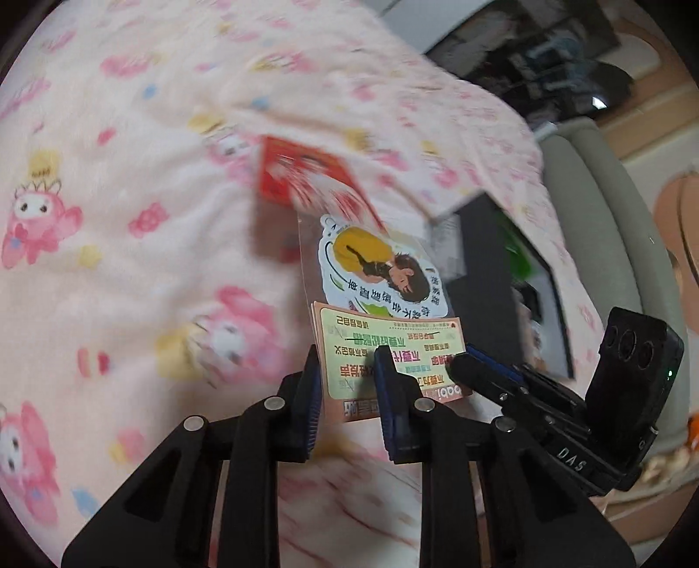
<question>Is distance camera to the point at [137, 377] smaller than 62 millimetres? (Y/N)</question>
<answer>N</answer>
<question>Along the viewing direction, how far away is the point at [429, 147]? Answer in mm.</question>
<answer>448 millimetres</answer>
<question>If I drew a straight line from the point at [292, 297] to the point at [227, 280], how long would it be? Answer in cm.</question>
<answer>5.2 centimetres</answer>
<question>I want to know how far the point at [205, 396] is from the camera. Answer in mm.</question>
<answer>147 millimetres</answer>
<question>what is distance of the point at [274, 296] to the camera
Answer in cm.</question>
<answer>20.0 centimetres</answer>
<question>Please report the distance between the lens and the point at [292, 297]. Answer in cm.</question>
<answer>20.9 centimetres</answer>
